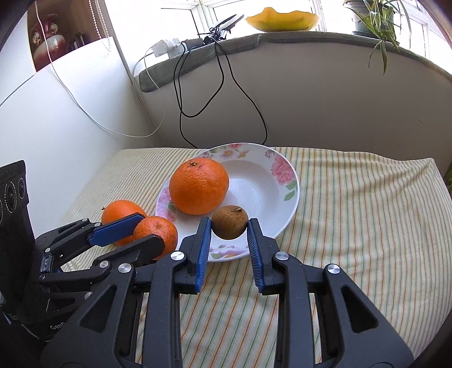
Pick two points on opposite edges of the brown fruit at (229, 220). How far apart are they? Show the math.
Physical size ≈ 2.5 cm
Edges: (229, 205), (230, 239)
Apparent size = √((230 - 229)² + (239 - 205)²) = 34 px
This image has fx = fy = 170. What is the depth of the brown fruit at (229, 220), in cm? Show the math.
Distance = focal length × physical size / apparent size = 170 × 2.5 / 34 = 12.5 cm
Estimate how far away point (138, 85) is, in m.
0.49
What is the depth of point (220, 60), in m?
0.35
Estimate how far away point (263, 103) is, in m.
0.41
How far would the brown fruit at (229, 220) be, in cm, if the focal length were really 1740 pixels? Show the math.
Distance = focal length × physical size / apparent size = 1740 × 2.5 / 34 = 127.9 cm
